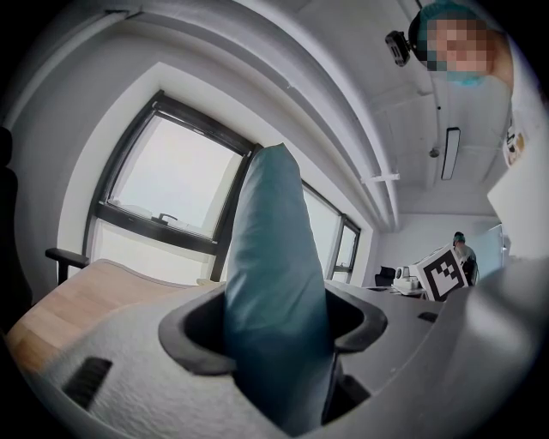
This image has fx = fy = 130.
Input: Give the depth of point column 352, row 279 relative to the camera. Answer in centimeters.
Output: 231.1 centimeters
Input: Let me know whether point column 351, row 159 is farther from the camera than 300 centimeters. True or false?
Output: false
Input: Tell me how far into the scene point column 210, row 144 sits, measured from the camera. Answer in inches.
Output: 34.4 inches
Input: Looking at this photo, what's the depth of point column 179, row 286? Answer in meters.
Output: 0.462 meters
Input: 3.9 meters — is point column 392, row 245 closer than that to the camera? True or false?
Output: true
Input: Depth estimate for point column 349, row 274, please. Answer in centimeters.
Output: 240.2 centimeters
